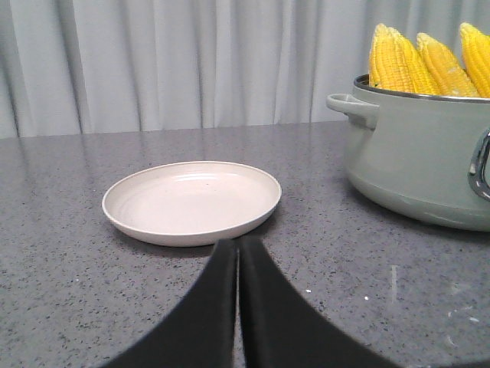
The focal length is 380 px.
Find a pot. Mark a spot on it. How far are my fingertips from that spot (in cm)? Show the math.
Where the fingertips would meet: pixel (236, 263), depth ≈ 12.0 cm
Pot: pixel (417, 149), depth ≈ 35.9 cm
Forward = object depth - fingertip depth = 35.9 - 12.0 = 23.9 cm
Right of the fingertips ≈ 17.0 cm
Down from the fingertips ≈ -4.9 cm
Distance = √(forward² + right² + down²) = √(23.9² + 17.0² + (-4.9)²) = 29.7 cm
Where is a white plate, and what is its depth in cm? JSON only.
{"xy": [193, 203], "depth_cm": 45.0}
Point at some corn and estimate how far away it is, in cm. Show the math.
Position in the image: (439, 59)
Edges: (432, 75), (456, 59)
Size in pixels = √((456 - 432)² + (75 - 59)²) = 29 px
Real size ≈ 3.7 cm
Depth = focal length · real size / size in pixels = 380 · 3.7 / 29 = 48.5 cm
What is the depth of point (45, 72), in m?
0.754
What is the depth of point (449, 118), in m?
0.337
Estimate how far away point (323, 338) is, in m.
0.067
